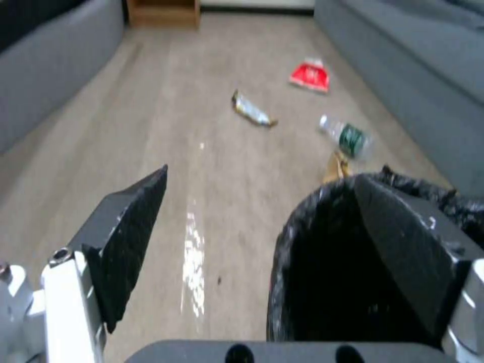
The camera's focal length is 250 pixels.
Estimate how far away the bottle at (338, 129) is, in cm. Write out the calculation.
Real size ≈ 16.5 cm
Opposite edges: (322, 116), (365, 152)
Size in the image = √((365 − 322)² + (152 − 116)²) = 56 px
Distance from the camera = focal length × real size / size in the image = 250 × 16.5 / 56 = 73.7 cm
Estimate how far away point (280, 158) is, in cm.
72.8
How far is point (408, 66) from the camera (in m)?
0.815
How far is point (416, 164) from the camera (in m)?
0.753
